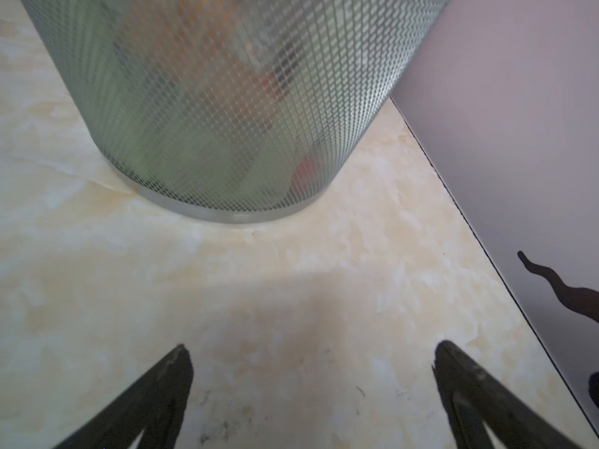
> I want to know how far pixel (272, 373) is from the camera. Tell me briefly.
Depth: 149 mm.
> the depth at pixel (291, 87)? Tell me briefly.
103 mm.
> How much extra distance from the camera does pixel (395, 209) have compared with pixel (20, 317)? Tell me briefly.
Pixel (395, 209) sits 116 mm further back.
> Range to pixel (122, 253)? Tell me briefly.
Roughly 160 mm from the viewpoint.
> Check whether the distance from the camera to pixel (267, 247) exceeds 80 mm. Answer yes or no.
yes
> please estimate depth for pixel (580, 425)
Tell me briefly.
Close to 184 mm.
